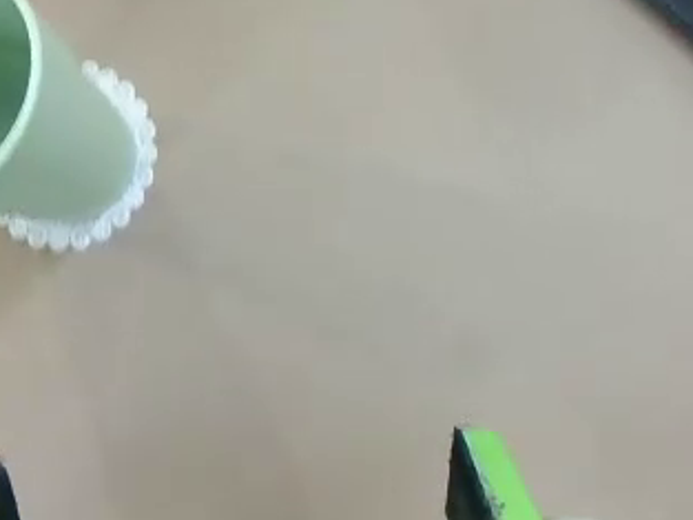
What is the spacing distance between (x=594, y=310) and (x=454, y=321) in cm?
7.0

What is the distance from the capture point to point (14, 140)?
21.7 cm

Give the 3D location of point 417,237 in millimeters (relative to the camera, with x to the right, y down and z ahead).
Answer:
(34, -10, 381)

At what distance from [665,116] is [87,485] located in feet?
1.128

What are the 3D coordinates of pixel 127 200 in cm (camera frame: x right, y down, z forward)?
(-10.5, -2.8, 37.5)

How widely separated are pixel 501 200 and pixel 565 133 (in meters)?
0.047

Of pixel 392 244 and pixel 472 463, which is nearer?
pixel 472 463

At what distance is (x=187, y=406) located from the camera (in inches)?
14.79

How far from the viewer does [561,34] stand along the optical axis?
38.7 centimetres

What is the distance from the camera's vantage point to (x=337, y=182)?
1.251 ft

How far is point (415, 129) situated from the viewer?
38.3cm

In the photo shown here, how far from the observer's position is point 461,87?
1.262ft

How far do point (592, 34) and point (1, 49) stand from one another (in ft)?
0.928

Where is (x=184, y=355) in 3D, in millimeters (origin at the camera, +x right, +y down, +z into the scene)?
(-76, 46, 377)

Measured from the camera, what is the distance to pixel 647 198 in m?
0.383

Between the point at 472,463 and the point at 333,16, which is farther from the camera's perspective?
the point at 333,16

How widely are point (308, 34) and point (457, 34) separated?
0.074 metres

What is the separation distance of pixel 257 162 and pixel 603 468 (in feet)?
0.746

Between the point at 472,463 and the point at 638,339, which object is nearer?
the point at 472,463

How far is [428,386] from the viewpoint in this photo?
378mm

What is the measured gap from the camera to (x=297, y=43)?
384mm
